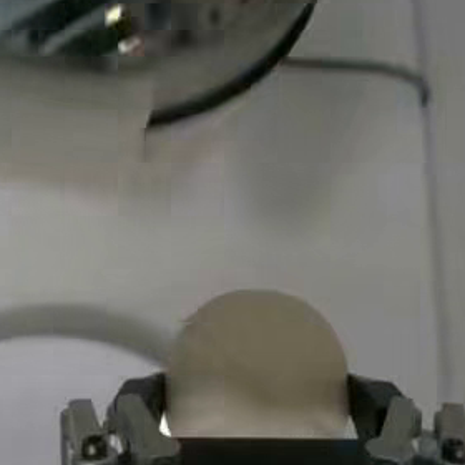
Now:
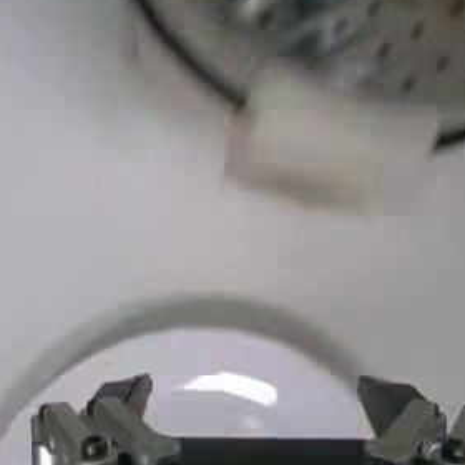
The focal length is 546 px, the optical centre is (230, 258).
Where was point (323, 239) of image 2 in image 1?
[137, 233]
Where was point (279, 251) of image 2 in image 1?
[93, 251]
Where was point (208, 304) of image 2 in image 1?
[25, 315]
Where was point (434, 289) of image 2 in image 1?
[255, 265]
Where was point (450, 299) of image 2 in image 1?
[273, 272]
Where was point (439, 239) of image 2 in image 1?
[254, 216]
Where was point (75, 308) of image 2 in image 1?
out of view
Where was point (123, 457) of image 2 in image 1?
on the gripper
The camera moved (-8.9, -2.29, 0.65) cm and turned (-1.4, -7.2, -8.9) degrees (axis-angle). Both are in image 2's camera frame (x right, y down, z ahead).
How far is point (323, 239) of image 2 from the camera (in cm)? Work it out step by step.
Match in image 1: (137, 233)
Lens distortion: small
Corrected for the turn = (137, 233) rotated by (1.4, 7.2, 8.9) degrees = (212, 211)
Disparity in x = 212 - 323 = -111 px
Pixels from centre = 212 - 230 = -18 px
Depth = (focal length * move right - pixels from centre * move ahead) / disparity = (546 * (-8.9) - (-18) * 0.65) / (-111) = (-4859.4 - (-11.7)) / (-111) = -4847.7 / (-111) = 43.7 cm
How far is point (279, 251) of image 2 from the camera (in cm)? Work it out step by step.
Match in image 1: (93, 251)
Lens distortion: small
Corrected for the turn = (93, 251) rotated by (1.4, 7.2, 8.9) degrees = (167, 223)
Disparity in x = 167 - 279 = -112 px
Pixels from centre = 167 - 230 = -63 px
Depth = (focal length * move right - pixels from centre * move ahead) / disparity = (546 * (-8.9) - (-63) * 0.65) / (-112) = (-4859.4 - (-40.95)) / (-112) = -4818.45 / (-112) = 43.0 cm
